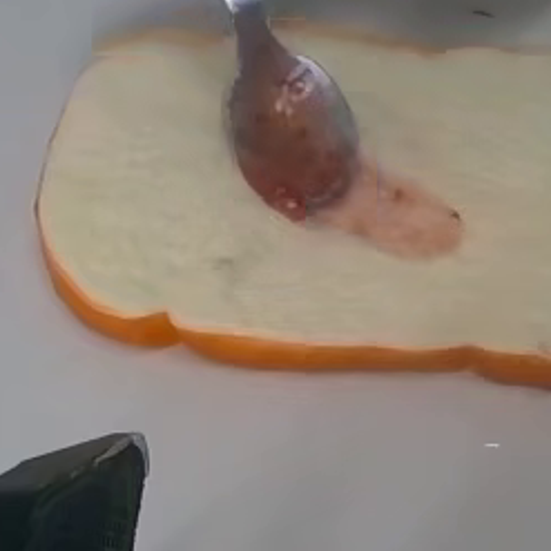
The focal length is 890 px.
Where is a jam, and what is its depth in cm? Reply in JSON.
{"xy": [391, 215], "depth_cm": 20.5}
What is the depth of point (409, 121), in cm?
22.4
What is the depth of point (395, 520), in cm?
17.0
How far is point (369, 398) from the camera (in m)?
0.187
